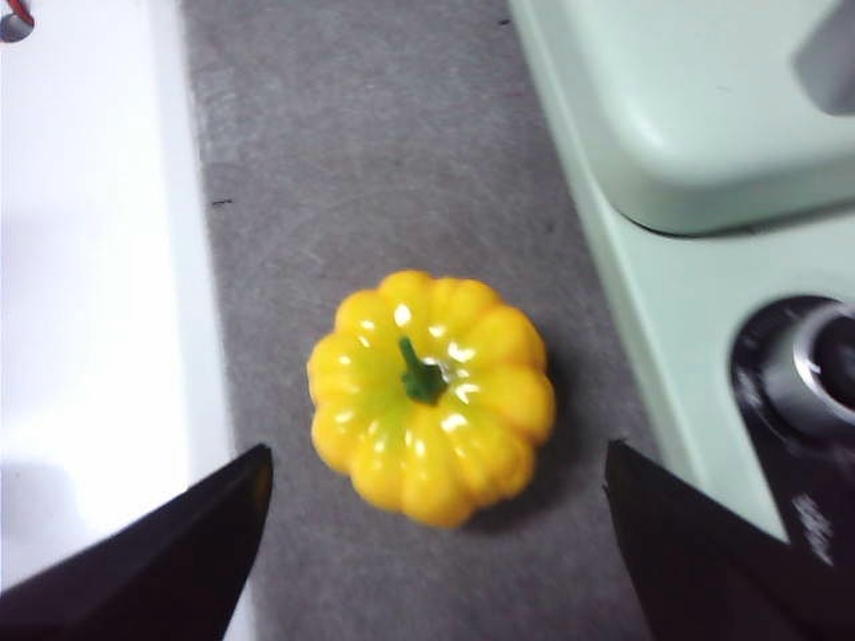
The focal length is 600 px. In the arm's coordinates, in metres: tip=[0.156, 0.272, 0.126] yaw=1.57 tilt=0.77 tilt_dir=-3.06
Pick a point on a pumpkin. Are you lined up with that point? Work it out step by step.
Pumpkin: pixel (430, 394)
Where the gripper would land, going straight down: (454, 496)
Error right in the picture ≈ -0.007 m
Error up in the picture ≈ 0.028 m
Picture right, in the arm's axes = (cos(yaw), sin(yaw)) = (cos(1.57), sin(1.57)) = (0.001, 1.000)
Picture up, in the arm's axes = (-sin(yaw), cos(yaw)) = (-1.000, 0.001)
Move = error right × picture right + error up × picture up = -0.007 × (0.001, 1.000) + 0.028 × (-1.000, 0.001) = (-0.028, -0.007) m
New position = tip + move = (0.156, 0.272) + (-0.028, -0.007) = (0.128, 0.265) m
Distance to move = √((-0.028)² + (-0.007)²) = 0.029 m
Lined up (within 0.02 m)? 0.029 ≥ 0.02, so no
